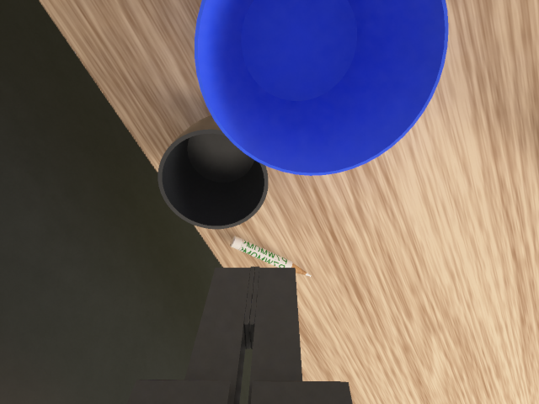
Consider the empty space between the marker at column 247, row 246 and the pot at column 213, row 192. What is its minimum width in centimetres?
7.8 cm

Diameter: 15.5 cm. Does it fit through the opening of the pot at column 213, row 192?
no

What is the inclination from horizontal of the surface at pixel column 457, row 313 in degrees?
0 deg

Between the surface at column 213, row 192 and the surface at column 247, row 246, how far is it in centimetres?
10.2 cm

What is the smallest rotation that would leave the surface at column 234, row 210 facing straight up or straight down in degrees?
85 deg

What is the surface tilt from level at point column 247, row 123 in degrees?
84 deg

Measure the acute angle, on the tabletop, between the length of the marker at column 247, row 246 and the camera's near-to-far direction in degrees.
57 deg

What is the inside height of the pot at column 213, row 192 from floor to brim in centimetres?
9.1 cm

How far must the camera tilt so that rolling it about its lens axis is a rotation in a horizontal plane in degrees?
28 deg

